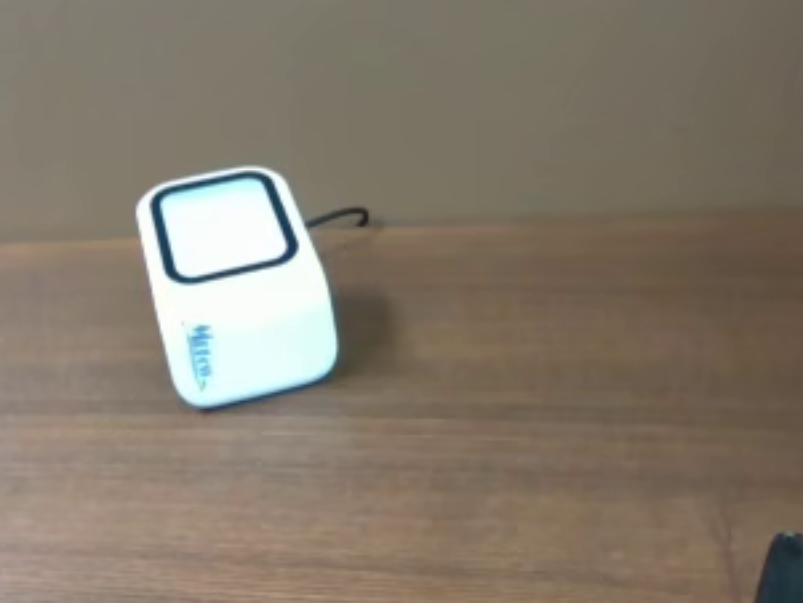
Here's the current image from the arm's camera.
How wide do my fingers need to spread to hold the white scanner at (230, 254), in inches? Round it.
about 3 inches
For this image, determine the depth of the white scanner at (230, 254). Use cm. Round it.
about 46 centimetres
